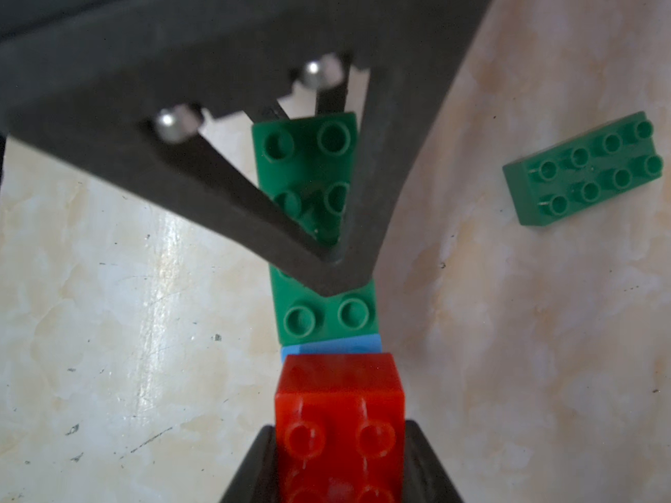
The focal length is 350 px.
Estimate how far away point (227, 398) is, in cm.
18.4
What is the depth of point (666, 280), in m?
0.193
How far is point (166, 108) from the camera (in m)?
0.047
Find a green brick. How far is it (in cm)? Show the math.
Position in the image: (602, 162)
Edge pixels: (572, 138), (598, 202)
Span in pixels = sqrt((598 - 572)^2 + (202 - 138)^2) = 69 px
Physical span ≈ 3.1 cm
Depth = focal length * physical span / span in pixels = 350 * 3.1 / 69 = 15.7 cm
